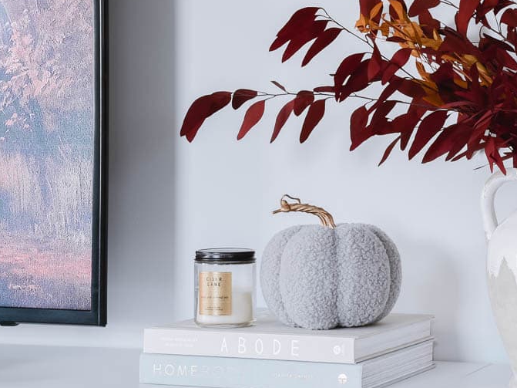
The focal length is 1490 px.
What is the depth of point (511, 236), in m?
1.522
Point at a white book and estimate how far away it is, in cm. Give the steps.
Pixel: (287, 372)
Edges: (140, 374), (431, 368)
Apparent size = √((431 − 140)² + (374 − 368)²) = 291 px
Real size ≈ 31.4 cm
Depth = focal length × real size ÷ apparent size = 1490 × 31.4 ÷ 291 = 160.8 cm
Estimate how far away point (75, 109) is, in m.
1.819
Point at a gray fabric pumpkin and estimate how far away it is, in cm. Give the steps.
Pixel: (329, 272)
Edges: (260, 263), (400, 281)
Apparent size = √((400 − 260)² + (281 − 263)²) = 141 px
Real size ≈ 15.3 cm
Depth = focal length × real size ÷ apparent size = 1490 × 15.3 ÷ 141 = 161.7 cm
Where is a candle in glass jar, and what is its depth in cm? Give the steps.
Pixel: (225, 287)
Edges: (222, 326), (228, 247)
Apparent size = √((228 − 222)² + (326 − 247)²) = 79 px
Real size ≈ 8.8 cm
Depth = focal length × real size ÷ apparent size = 1490 × 8.8 ÷ 79 = 166.0 cm
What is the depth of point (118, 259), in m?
1.945
